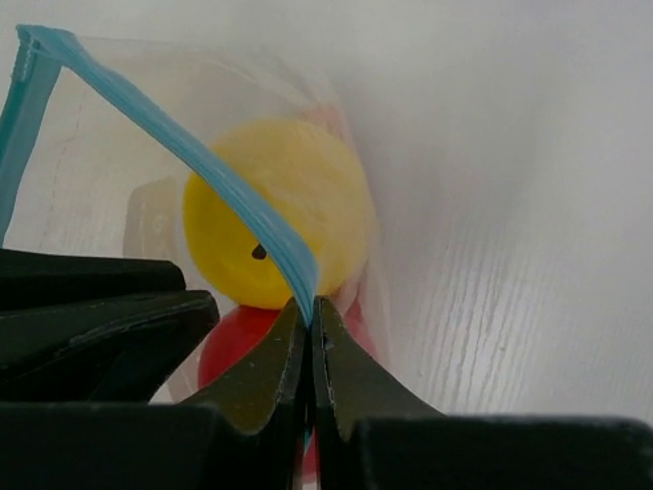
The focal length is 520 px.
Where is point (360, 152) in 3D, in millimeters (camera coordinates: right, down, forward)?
(21, -55, 310)

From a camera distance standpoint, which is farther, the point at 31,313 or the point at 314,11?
the point at 314,11

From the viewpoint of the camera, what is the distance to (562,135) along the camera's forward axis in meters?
0.30

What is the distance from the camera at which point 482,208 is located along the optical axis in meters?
0.30

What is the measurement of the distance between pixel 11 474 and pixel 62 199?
0.33 meters

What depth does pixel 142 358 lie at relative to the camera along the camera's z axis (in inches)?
5.15

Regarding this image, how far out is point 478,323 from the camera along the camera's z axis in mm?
304

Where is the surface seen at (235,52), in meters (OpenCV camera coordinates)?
(-0.056, -0.118, 0.315)

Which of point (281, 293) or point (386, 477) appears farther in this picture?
point (281, 293)

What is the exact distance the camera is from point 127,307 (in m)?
0.12

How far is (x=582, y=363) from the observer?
30.1 cm

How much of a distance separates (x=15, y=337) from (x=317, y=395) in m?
0.06

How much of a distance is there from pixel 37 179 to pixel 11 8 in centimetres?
11.2

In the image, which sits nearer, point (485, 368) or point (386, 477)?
point (386, 477)

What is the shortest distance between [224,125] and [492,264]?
179 millimetres

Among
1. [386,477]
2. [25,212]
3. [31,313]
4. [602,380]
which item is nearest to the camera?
[386,477]

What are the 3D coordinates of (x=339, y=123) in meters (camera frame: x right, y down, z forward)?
(0.008, -0.073, 0.311)

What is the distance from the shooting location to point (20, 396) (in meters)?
0.10

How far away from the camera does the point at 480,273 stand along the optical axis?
0.30 metres

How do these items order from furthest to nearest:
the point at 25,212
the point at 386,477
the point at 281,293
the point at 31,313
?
the point at 25,212 > the point at 281,293 > the point at 31,313 > the point at 386,477

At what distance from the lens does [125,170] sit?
0.32 metres

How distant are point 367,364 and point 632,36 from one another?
1.006ft
